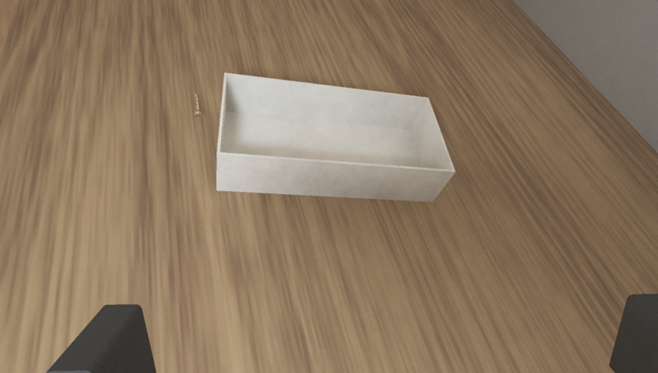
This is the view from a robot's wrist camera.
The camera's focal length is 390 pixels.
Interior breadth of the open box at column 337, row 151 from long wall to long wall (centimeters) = 9.5
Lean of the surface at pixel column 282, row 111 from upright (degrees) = 0
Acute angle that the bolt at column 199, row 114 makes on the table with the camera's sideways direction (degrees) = 74
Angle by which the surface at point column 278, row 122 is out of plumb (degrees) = 90
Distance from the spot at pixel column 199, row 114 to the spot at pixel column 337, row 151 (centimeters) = 14.0
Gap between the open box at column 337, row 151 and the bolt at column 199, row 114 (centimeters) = 1.9
